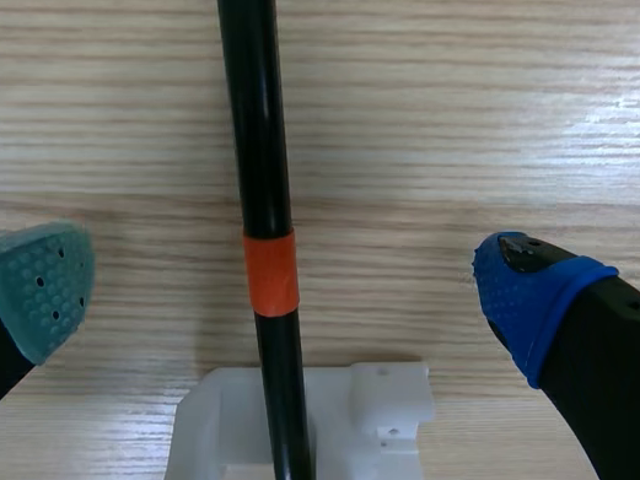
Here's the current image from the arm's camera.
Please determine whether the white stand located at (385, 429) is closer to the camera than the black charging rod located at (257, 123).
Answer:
no
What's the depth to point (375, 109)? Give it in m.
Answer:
0.129 m
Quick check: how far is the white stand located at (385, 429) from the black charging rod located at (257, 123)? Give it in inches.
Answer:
4.4 in
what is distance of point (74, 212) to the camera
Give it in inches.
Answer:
5.6 in
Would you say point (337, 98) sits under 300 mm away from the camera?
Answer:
yes
